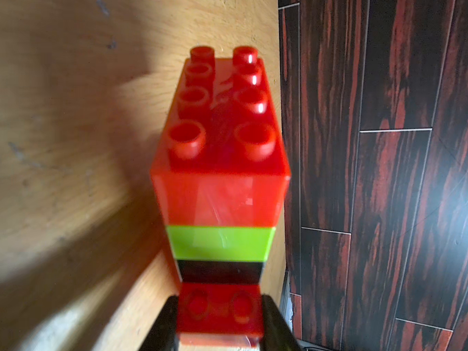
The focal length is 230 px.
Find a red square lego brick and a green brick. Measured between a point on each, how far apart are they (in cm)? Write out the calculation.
Red square lego brick: at (221, 166), depth ≈ 5.7 cm
Green brick: at (198, 243), depth ≈ 7.5 cm
Difference in the image plane ≈ 2.4 cm
Depth difference = 7.5 - 5.7 = 1.8 cm
Straight-line distance = √(difference in the image plane² + depth difference²) = √(2.4² + 1.8²) = 3.0 cm
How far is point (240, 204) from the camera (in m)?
0.06
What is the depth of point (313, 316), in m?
0.68
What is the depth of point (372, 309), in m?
0.59
